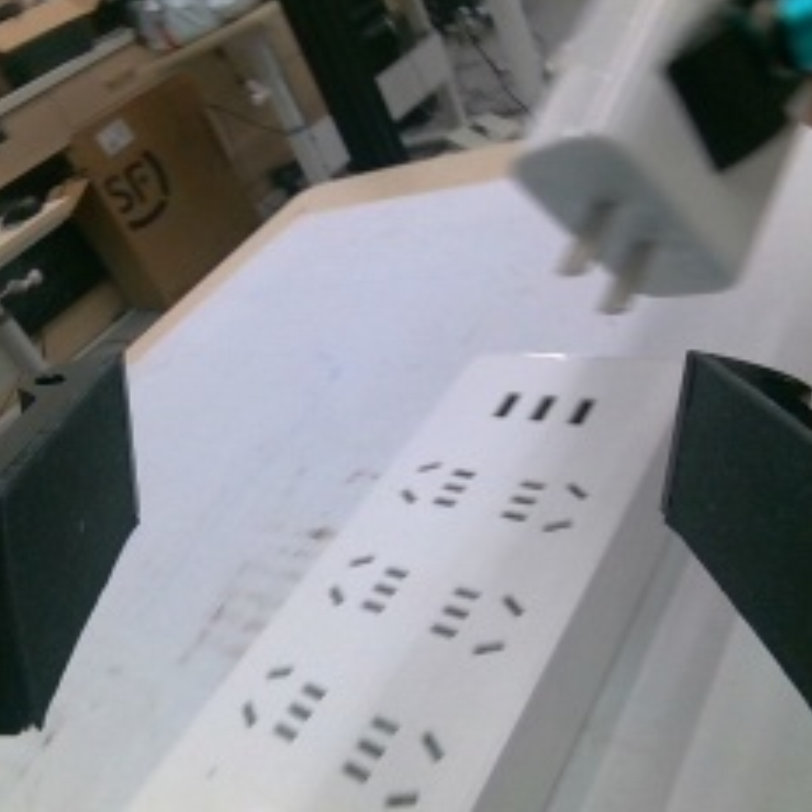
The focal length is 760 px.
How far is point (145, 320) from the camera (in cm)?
272.4
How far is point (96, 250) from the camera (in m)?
2.71
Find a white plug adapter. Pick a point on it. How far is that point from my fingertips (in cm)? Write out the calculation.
Where the fingertips would meet: pixel (397, 442), depth ≈ 11.4 cm
White plug adapter: pixel (659, 215), depth ≈ 13.4 cm
Ahead = object depth - fingertip depth = 13.4 - 11.4 = 2.0 cm
Right of the fingertips ≈ 4.8 cm
Down from the fingertips ≈ -3.9 cm
Distance = √(ahead² + right² + down²) = √(2.0² + 4.8² + (-3.9)²) = 6.5 cm
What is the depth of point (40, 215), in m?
1.53
